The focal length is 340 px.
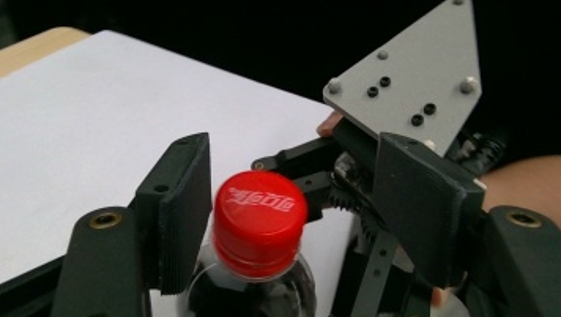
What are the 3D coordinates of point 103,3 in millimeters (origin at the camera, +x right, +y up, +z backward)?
(-627, 546, -1173)

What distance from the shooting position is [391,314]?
0.505 feet

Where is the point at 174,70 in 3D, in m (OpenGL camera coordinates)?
(-0.170, 0.141, -0.537)

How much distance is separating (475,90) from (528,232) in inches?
3.78

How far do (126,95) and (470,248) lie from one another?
19.01 inches

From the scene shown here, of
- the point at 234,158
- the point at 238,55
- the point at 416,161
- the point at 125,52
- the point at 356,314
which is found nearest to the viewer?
the point at 416,161

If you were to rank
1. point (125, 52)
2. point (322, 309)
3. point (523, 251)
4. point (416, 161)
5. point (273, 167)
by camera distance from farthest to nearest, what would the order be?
point (125, 52)
point (322, 309)
point (273, 167)
point (416, 161)
point (523, 251)

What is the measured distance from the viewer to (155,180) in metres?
0.081

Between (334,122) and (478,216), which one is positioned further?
(334,122)

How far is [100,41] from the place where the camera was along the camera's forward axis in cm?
55.6

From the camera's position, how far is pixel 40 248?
29.7 cm

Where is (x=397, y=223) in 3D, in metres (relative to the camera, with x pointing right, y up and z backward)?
(0.034, -0.019, -0.099)

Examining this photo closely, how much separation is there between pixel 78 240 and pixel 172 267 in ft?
0.072

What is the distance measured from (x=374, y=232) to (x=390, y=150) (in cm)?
8.3

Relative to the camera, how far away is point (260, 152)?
44.3 cm

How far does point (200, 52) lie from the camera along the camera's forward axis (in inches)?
40.52

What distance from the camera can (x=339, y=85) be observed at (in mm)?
162

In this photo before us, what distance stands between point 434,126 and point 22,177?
15.30 inches

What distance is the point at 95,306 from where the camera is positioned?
5.0cm

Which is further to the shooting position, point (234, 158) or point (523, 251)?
point (234, 158)

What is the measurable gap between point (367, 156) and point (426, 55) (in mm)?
55

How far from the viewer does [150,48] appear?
0.572 m

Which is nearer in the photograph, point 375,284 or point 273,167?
point 375,284
